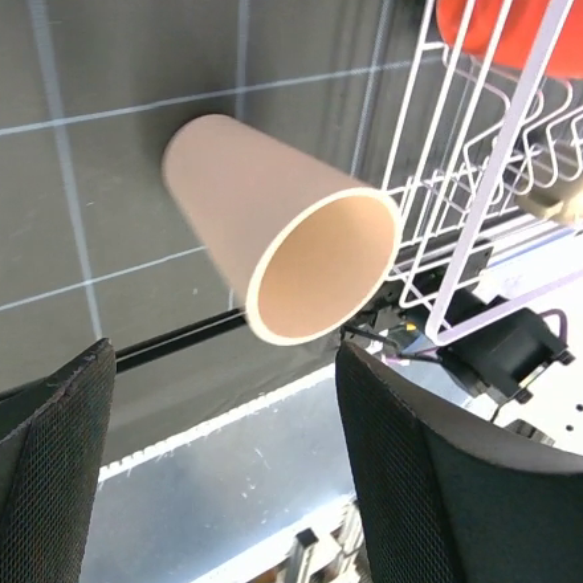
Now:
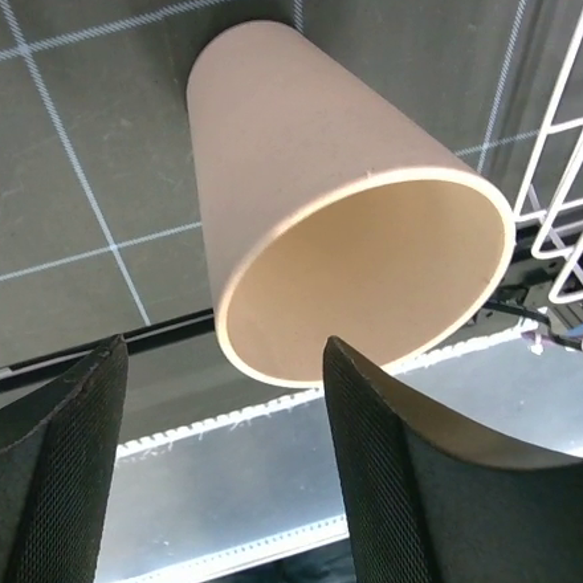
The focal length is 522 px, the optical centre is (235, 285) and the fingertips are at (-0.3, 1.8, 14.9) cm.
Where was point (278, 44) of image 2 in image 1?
[240, 129]
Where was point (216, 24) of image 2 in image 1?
[188, 115]
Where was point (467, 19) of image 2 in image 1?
[334, 122]
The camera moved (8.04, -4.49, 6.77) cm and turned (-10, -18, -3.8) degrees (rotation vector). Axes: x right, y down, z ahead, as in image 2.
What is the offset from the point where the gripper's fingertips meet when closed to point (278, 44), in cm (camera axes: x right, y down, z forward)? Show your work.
In image 1: (240, 129)
Lens distortion: small
With the camera's turn undone = (240, 129) rotated by (10, 18, 3.8) degrees = (433, 16)
Parallax in x = 433 - 278 = 155 px
Pixels from centre = 433 - 235 = 198 px
Depth = (focal length · move right - pixels from centre · move ahead) / parallax = (522 · 8.04 - 198 · 6.77) / 155 = (4196.88 - 1340.46) / 155 = 2856.42 / 155 = 18.4 cm
Right of the camera = (x - centre x) · depth / focal length = (278 - 235) · 18.4 / 522 = 1.5 cm
Down from the camera = (y - centre y) · depth / focal length = (44 - 285) · 18.4 / 522 = -8.5 cm
From the fingertips = (right, down, depth) - fingertips = (1.5, -8.5, 18.4) - (-0.3, 1.8, 14.9) = (1.8, -10.3, 3.5) cm
Between the fingers? no
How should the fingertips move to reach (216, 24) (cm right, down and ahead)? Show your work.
In image 1: (188, 115)
Lens distortion: small
With the camera's turn undone = (188, 115) rotated by (10, 18, 3.8) degrees = (373, 3)
Parallax in x = 373 - 216 = 157 px
Pixels from centre = 373 - 235 = 138 px
Depth = (focal length · move right - pixels from centre · move ahead) / parallax = (522 · 8.04 - 138 · 6.77) / 157 = (4196.88 - 934.26) / 157 = 3262.62 / 157 = 20.8 cm
Right of the camera = (x - centre x) · depth / focal length = (216 - 235) · 20.8 / 522 = -0.8 cm
Down from the camera = (y - centre y) · depth / focal length = (24 - 285) · 20.8 / 522 = -10.4 cm
From the fingertips = (right, down, depth) - fingertips = (-0.8, -10.4, 20.8) - (-0.3, 1.8, 14.9) = (-0.5, -12.2, 5.9) cm
Between the fingers? no
